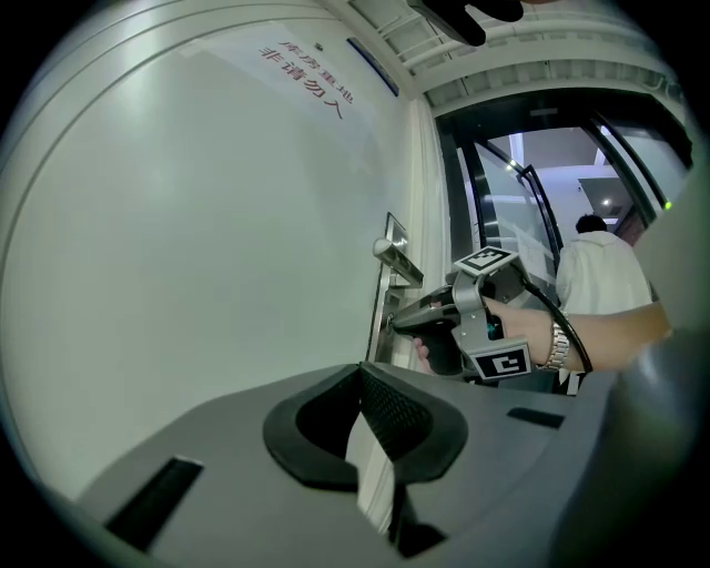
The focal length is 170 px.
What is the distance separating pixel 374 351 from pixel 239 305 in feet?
0.651

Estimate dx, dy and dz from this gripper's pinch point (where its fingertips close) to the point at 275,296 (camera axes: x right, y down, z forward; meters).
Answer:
(-0.084, -0.040, 0.041)

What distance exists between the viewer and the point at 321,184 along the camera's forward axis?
19.1 centimetres

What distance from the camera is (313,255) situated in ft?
0.603

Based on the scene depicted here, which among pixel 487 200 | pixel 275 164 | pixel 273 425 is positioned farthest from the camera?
pixel 487 200

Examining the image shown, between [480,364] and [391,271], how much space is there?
0.612ft

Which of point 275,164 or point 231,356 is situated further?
point 275,164

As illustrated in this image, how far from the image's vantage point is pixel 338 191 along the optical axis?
0.213 m

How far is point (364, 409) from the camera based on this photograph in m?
0.094

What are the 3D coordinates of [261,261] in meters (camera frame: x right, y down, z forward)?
(-0.086, -0.020, 0.141)

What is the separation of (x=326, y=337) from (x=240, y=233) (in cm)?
14.5

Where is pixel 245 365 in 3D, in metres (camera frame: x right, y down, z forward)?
(-0.097, 0.074, 0.125)

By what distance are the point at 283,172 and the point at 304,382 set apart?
0.636 feet

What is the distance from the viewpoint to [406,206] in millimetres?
362

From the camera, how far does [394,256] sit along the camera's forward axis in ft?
0.598

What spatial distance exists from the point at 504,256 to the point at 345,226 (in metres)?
0.205

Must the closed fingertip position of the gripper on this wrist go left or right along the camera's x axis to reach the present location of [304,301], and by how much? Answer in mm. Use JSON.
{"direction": "left", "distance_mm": 62}

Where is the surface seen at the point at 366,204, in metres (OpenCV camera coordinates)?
(0.019, -0.127, 0.256)

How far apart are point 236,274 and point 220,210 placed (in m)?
0.057

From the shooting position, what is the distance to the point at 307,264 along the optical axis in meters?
0.179

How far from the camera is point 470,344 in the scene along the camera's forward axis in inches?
5.07

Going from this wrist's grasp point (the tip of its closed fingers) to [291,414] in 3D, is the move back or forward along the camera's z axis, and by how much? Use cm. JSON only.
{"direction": "back", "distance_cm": 5.7}

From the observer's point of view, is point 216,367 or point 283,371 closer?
point 216,367

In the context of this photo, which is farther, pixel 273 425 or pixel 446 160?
pixel 446 160

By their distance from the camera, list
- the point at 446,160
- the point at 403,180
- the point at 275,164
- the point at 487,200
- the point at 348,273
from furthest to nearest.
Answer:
the point at 446,160
the point at 487,200
the point at 403,180
the point at 348,273
the point at 275,164

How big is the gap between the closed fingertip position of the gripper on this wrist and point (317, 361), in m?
0.097

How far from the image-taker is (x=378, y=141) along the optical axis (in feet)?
0.974
